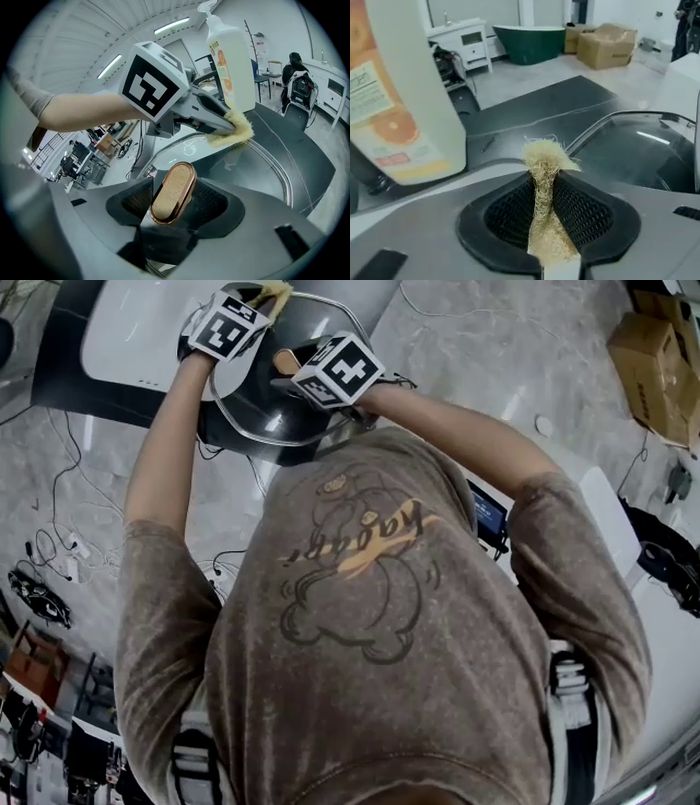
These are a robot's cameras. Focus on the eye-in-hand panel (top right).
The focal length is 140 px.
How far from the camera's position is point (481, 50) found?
1792mm

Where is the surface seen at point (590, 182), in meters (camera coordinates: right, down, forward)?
(0.042, 0.030, 0.087)

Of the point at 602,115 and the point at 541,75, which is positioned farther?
the point at 541,75

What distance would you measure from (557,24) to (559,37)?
3.073 ft

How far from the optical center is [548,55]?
211.1cm

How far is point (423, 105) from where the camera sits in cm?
8.8

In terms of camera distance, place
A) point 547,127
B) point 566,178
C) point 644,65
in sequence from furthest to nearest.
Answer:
point 644,65, point 547,127, point 566,178

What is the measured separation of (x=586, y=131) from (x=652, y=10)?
4718mm

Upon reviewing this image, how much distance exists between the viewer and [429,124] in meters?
0.10

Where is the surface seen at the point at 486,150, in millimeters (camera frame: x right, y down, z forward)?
(-47, 14, 175)

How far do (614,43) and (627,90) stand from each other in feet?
2.59

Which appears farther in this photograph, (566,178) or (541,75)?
(541,75)

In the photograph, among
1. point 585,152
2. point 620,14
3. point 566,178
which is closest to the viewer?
point 566,178

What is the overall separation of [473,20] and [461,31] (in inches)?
12.51

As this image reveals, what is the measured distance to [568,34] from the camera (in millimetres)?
1968

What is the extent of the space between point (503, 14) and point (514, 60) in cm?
100.4

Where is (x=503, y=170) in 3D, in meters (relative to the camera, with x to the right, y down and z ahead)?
(-0.024, 0.033, 0.157)

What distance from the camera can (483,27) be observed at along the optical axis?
155.7cm

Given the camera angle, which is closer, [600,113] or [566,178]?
[566,178]

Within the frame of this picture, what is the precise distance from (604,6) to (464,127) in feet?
13.95

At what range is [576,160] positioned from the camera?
0.15 metres

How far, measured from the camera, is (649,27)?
2010 millimetres

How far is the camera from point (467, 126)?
20.2 cm
